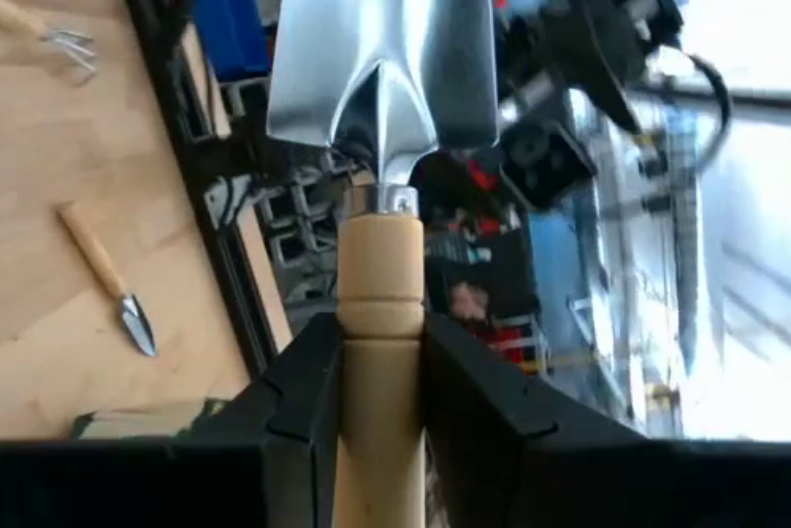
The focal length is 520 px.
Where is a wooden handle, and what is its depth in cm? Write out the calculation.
Location: (97, 259)
Opposite edges: (65, 205), (121, 297)
Apparent size = sqrt((121 - 65)**2 + (297 - 205)**2) = 108 px
True size ~ 9.6 cm
Distance = focal length * true size / apparent size = 520 * 9.6 / 108 = 46.2 cm
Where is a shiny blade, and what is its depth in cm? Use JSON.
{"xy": [133, 316], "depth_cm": 48.7}
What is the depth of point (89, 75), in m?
0.502
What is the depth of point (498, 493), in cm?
6.3
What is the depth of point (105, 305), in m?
0.463
